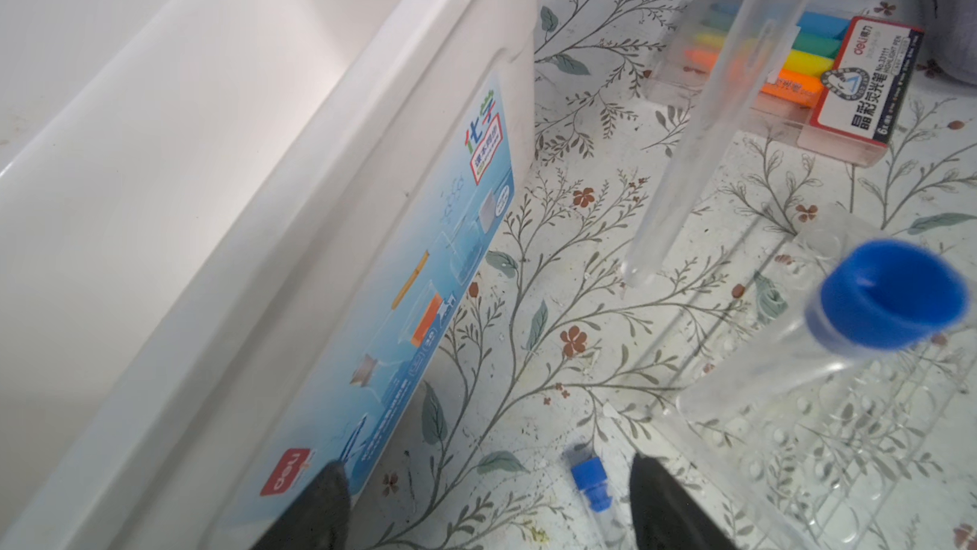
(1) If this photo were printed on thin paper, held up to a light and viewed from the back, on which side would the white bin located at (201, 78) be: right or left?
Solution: right
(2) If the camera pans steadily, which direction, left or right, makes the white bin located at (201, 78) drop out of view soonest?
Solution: right
